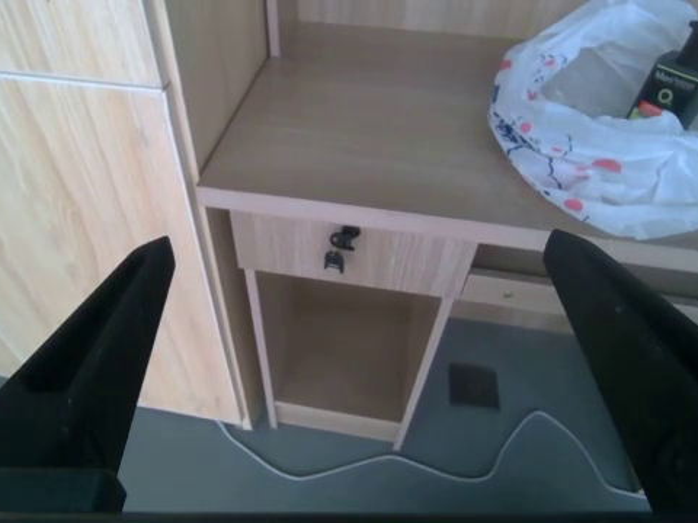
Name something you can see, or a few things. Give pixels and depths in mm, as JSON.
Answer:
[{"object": "shopping bag", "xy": [604, 138], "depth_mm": 501}]

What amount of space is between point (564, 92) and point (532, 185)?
19.0 cm

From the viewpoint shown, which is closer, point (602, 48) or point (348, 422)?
point (602, 48)

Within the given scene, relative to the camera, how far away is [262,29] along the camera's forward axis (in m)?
0.692

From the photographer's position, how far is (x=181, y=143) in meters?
0.499

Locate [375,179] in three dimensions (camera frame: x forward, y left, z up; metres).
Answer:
(0.556, -0.029, 0.093)

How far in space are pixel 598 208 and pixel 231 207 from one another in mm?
385

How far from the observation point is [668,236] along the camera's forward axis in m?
0.527

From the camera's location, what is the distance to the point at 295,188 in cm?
53.7

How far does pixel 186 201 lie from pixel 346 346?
0.599 meters

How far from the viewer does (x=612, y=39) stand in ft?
2.025

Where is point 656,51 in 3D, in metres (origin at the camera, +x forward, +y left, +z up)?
(0.627, -0.378, 0.260)

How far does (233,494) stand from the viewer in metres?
0.947

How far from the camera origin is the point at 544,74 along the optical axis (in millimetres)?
606

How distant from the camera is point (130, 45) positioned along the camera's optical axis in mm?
419

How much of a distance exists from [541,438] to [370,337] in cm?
43.8

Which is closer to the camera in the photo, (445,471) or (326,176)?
(326,176)

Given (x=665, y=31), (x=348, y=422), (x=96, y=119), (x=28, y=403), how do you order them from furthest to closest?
(x=348, y=422) → (x=665, y=31) → (x=96, y=119) → (x=28, y=403)
